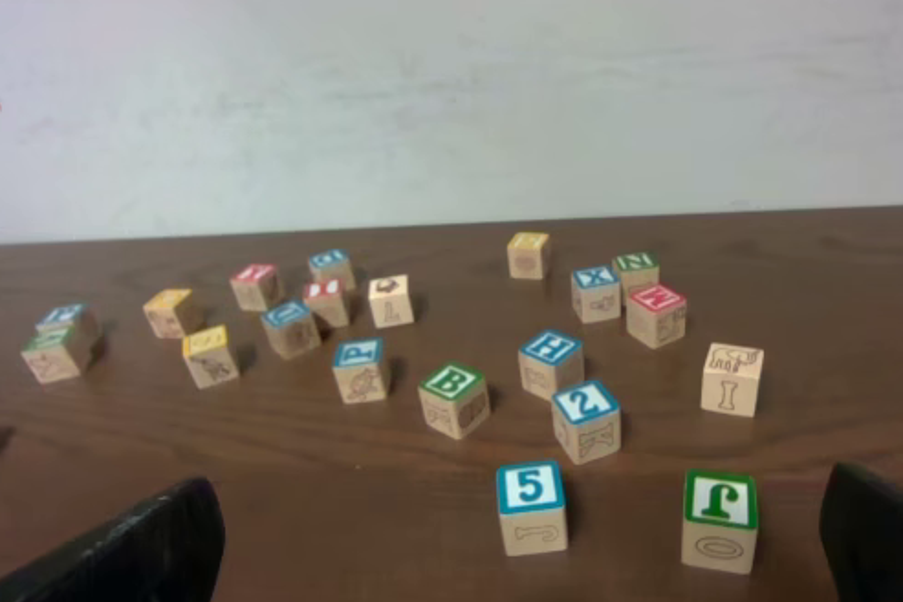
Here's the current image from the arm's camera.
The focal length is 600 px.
Input: How far should the end effector advance along its axis to be level with the small cube near (731, 368)? (Unit: metres)
Output: 0.22 m.
Input: How far does the block near (720, 513) sit to either side of the jaws? (Unit: metres)
Output: 0.09 m right.
Input: Along the gripper's pointing direction, would the block near (720, 513) lie beyond a 0.3 m advance? Yes or no?
Output: No.
Input: Compute the depth of the blue-edged cube near (554, 352) in camera coordinates. (Unit: metres)
Output: 0.36 m.
Input: Does the small cube near (731, 368) appear on the left or right relative to the tool tip?
Output: Right.
